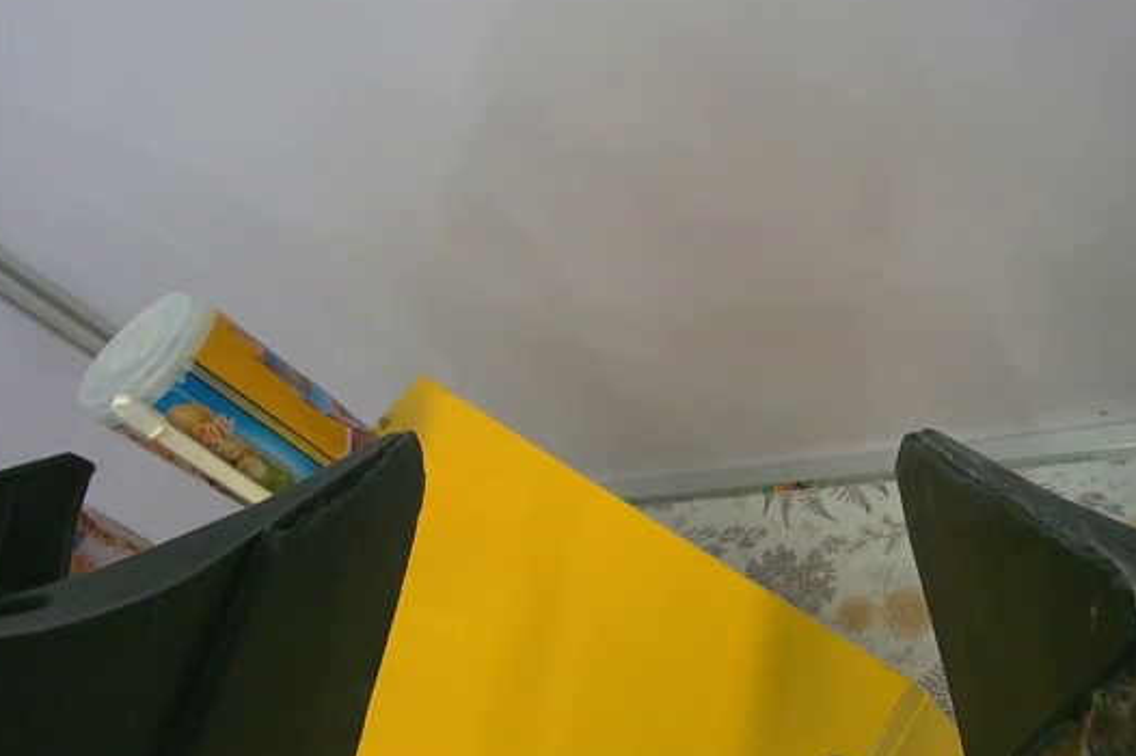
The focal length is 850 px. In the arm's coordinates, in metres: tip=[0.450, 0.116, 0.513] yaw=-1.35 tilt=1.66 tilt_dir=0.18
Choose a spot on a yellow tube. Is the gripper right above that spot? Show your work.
Yellow tube: at (204, 385)
Where the gripper would land: (920, 739)
Offset right in the picture ≈ -0.233 m
Offset up in the picture ≈ 0.138 m
Picture right, in the arm's axes = (cos(yaw), sin(yaw)) = (cos(-1.35), sin(-1.35)) = (0.219, -0.976)
Picture up, in the arm's axes = (-sin(yaw), cos(yaw)) = (0.976, 0.219)
Move = offset right × picture right + offset up × picture up = -0.233 × (0.219, -0.976) + 0.138 × (0.976, 0.219) = (0.084, 0.258) m
New position = tip + move = (0.450, 0.116) + (0.084, 0.258) = (0.534, 0.374) m
Length of the move = √(0.084² + 0.258²) = 0.271 m
Lined up (within 0.02 m)? 0.271 ≥ 0.02, so no
